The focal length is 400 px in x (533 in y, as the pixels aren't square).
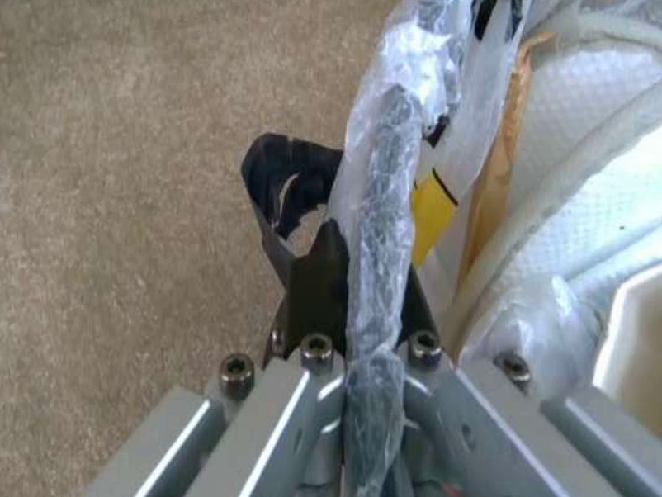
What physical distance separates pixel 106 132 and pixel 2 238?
0.120 m

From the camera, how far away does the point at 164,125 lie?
0.415m

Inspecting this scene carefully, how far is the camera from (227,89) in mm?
442

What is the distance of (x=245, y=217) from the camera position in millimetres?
412

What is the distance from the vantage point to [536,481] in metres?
0.068

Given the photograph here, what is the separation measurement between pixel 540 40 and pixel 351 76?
0.345m

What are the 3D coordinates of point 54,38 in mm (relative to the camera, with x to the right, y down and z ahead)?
(-297, -169, 411)

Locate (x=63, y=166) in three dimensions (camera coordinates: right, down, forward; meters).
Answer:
(-0.265, -0.061, 0.381)

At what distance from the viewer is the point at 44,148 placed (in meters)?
0.381

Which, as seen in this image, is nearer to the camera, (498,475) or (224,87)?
(498,475)

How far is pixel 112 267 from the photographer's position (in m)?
0.369

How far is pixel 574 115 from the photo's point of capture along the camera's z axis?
0.161m

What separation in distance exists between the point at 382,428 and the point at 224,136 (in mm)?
376

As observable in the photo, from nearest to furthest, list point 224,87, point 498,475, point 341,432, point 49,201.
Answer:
1. point 498,475
2. point 341,432
3. point 49,201
4. point 224,87

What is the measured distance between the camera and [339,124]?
46.3 centimetres

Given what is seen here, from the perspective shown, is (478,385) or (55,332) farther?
(55,332)

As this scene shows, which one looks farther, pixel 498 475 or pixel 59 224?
pixel 59 224

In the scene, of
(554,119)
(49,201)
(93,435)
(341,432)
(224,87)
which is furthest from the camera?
(224,87)

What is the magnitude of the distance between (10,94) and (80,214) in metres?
0.125

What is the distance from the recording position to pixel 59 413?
1.086 feet

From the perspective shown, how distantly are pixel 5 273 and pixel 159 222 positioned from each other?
5.48 inches

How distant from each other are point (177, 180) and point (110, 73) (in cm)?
11.9

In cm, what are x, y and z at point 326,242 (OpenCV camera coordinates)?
(-0.2, -0.1, 12.6)
